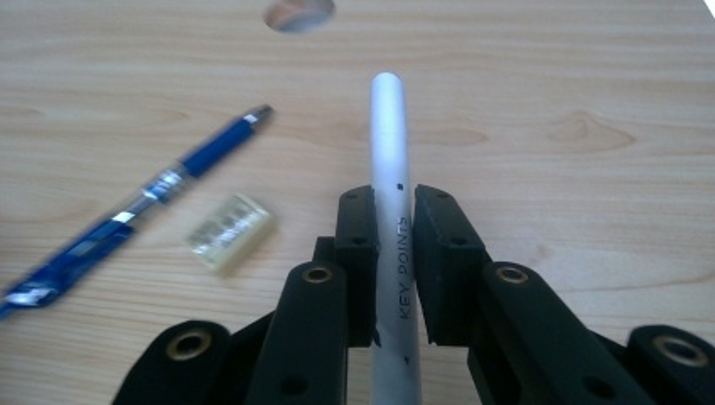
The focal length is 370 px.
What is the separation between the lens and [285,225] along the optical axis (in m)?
0.16

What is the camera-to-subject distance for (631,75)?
0.19 metres

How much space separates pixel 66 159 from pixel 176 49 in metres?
0.10

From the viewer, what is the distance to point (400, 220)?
0.331 feet

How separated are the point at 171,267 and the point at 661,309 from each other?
192mm

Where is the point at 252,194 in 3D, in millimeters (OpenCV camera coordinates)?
(-50, -3, 174)

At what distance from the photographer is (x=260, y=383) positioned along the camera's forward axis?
4.8cm

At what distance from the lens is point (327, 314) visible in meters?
0.06

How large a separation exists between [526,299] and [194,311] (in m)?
0.13

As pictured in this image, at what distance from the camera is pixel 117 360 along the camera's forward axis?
0.14 metres

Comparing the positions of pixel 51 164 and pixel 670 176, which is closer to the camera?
pixel 670 176

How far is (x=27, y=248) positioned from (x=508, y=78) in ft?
0.84

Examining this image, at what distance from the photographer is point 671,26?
0.686 ft

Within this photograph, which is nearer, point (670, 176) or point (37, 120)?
point (670, 176)

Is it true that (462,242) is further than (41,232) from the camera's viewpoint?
No

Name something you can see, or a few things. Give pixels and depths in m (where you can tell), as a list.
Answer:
- blue pen (135, 203): 0.167 m
- white pen (390, 152): 0.118 m
- small clear eraser-like block (230, 232)

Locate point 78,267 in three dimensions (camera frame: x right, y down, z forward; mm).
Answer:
(-120, 28, 156)

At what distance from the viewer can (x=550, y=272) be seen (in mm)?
142
